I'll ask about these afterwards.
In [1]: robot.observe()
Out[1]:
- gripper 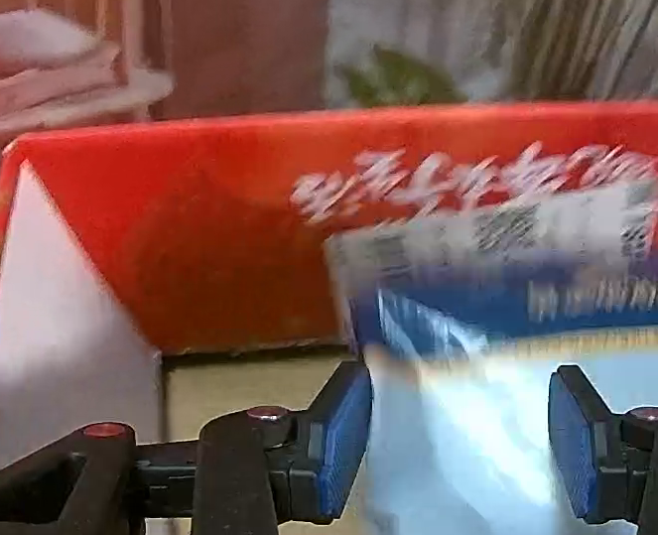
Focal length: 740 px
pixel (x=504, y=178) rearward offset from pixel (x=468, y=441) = 0.101 m
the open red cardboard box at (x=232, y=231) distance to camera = 0.256 m
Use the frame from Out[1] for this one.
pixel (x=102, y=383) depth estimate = 0.244 m
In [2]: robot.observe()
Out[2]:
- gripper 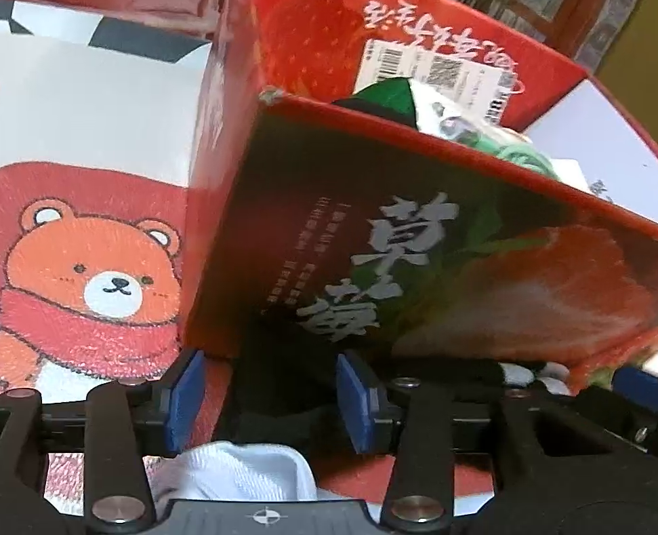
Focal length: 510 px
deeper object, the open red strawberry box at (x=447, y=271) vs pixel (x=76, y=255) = pixel (x=76, y=255)
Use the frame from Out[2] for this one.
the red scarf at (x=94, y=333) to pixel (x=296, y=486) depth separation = 0.048 m
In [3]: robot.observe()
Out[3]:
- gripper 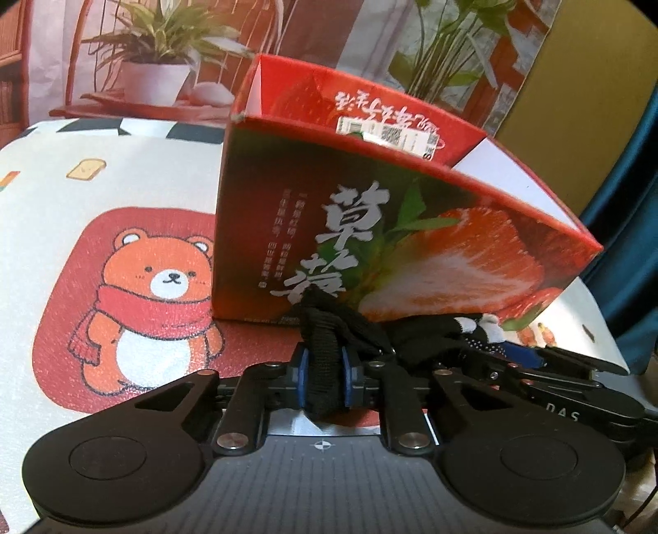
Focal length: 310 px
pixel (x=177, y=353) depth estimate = 0.164 m
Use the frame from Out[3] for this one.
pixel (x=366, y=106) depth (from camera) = 0.303 m
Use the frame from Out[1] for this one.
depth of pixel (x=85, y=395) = 0.227 m
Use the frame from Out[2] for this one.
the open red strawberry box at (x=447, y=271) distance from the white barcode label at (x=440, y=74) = 0.235 m
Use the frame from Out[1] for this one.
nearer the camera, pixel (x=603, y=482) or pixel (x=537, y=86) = pixel (x=603, y=482)
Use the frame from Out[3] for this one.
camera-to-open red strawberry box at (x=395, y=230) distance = 0.149 m
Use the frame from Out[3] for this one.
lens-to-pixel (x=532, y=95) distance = 0.478 m
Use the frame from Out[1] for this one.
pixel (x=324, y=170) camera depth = 0.242 m
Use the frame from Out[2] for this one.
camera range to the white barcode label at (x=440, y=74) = 0.364 m
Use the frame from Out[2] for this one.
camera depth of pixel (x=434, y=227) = 0.169 m
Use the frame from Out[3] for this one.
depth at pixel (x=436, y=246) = 0.161 m
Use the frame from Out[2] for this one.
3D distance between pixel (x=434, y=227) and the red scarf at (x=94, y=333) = 0.147 m
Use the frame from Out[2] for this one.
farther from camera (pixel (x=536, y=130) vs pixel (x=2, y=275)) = pixel (x=536, y=130)
